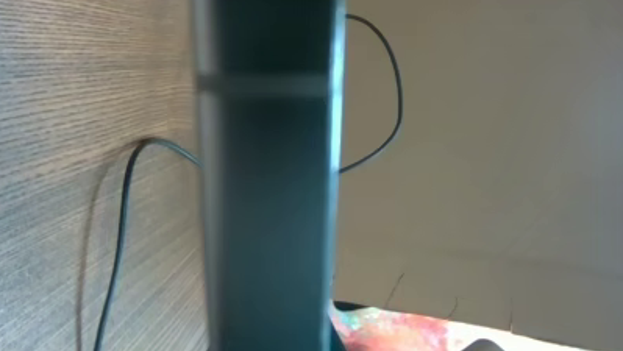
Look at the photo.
Point <597, 39> vs point <177, 80>, which is nearer the lens?
point <177, 80>
Compute the depth of point <49, 230> in camera coordinates. (in metres)
about 0.231 m
Does point <245, 44> fall at a range of less than 0.12 m from the camera?
yes
Measured from the camera, is point <522, 261> farther than point <392, 331>?
no
How far back from the lens is point <609, 122>? (in metres)
about 0.791 m
Distance, point <392, 331> to point <49, 230>? (in metres)
about 2.312 m
